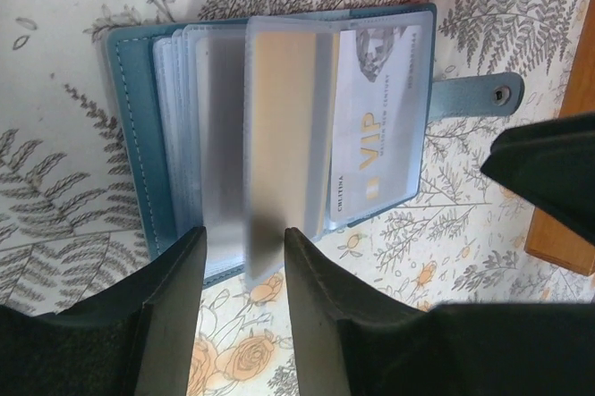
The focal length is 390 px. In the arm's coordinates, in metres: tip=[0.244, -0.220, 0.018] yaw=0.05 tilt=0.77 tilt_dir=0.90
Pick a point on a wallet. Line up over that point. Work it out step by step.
Wallet: pixel (278, 106)
Where the gripper would land: (245, 234)
Gap right in the picture ≈ 0.010 m
Gap up in the picture ≈ 0.049 m
Picture right, in the arm's axes = (cos(yaw), sin(yaw)) = (cos(0.05), sin(0.05)) = (0.999, 0.050)
Picture up, in the arm's axes = (-sin(yaw), cos(yaw)) = (-0.050, 0.999)
Move = gap right · picture right + gap up · picture up = 0.010 · (0.999, 0.050) + 0.049 · (-0.050, 0.999) = (0.008, 0.049) m
Goal = tip + move = (0.244, -0.220) + (0.008, 0.049) = (0.252, -0.171) m
Length of the move = √(0.008² + 0.049²) = 0.050 m
Lined up to begin with (within 0.02 m)? 0.050 ≥ 0.02, so no
